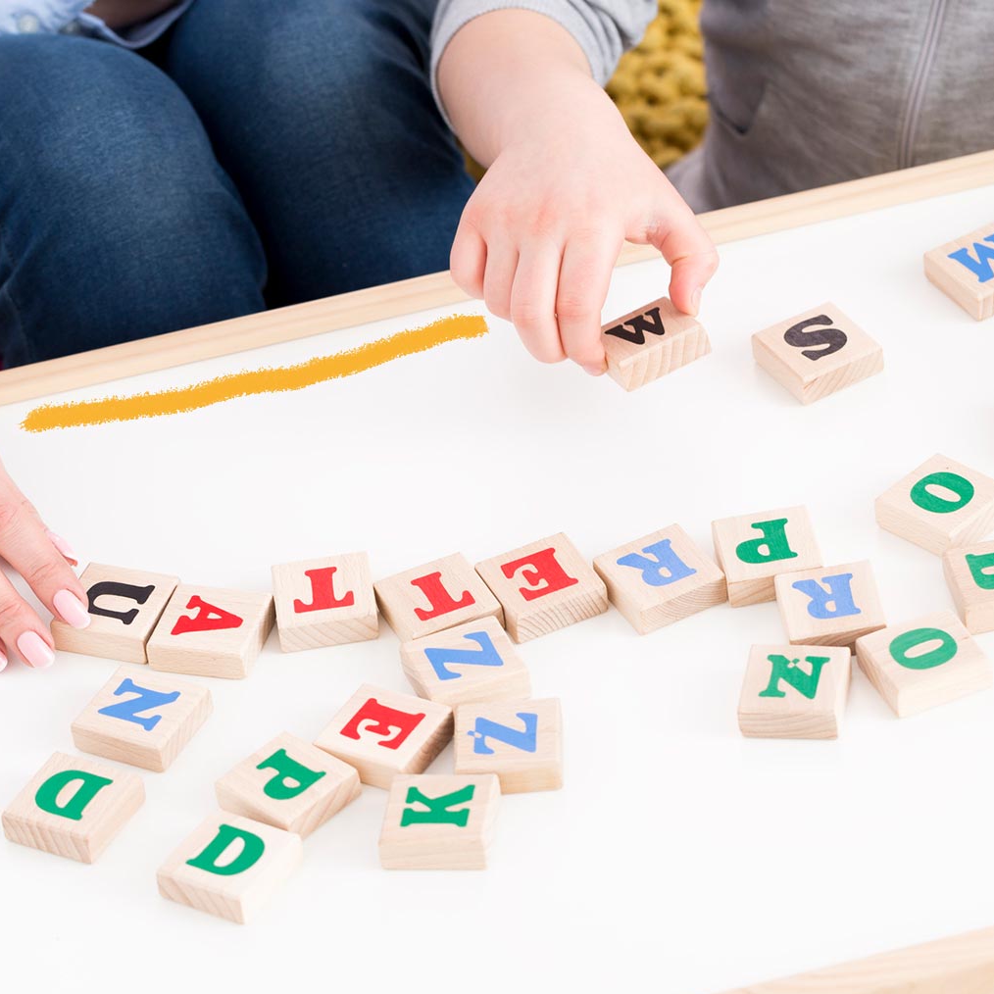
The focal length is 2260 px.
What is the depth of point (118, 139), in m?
0.926
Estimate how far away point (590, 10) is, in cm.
94.0
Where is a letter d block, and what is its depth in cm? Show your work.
Position in the image: (74, 807)
Opposite edges: (4, 827), (139, 788)
Size in the image = √((139 - 4)² + (827 - 788)²) = 141 px
Actual size ≈ 4.4 cm
Depth = focal length × actual size / size in the image = 2260 × 4.4 / 141 = 70.5 cm
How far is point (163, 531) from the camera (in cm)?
80.1
